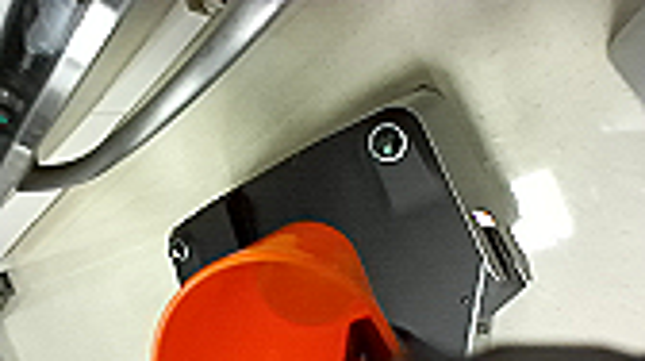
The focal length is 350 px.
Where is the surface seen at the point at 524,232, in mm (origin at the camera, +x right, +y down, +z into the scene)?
(392, 101, 672)

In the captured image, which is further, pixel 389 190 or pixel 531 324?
pixel 531 324

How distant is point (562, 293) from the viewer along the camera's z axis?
0.653 m

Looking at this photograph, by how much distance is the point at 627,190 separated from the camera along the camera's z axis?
59.3cm

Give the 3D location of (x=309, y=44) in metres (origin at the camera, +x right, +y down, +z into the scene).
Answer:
(-0.031, -0.329, 0.835)

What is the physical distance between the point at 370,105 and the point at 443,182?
37.2cm

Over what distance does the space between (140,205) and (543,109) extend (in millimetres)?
1292

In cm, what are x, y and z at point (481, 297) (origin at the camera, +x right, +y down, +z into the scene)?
(20.5, 15.1, 44.5)

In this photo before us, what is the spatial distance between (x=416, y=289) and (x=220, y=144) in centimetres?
74.6

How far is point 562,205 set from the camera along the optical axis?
2.089 ft

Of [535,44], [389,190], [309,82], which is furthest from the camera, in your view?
[309,82]

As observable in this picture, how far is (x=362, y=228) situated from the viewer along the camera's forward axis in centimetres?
52.5

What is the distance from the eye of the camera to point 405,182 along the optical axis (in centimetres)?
48.5

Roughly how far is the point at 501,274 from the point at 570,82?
1.294 feet

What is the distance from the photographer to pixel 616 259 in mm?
612

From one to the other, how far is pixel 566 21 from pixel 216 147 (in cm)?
88.2

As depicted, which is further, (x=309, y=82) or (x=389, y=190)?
(x=309, y=82)

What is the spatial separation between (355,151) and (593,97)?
1.431 ft

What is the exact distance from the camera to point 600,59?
587 millimetres

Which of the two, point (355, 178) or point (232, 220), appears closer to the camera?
point (355, 178)

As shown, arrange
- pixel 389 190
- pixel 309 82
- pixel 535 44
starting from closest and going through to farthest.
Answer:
1. pixel 389 190
2. pixel 535 44
3. pixel 309 82

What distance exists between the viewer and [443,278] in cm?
46.5

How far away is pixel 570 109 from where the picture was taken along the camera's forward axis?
61.4 cm
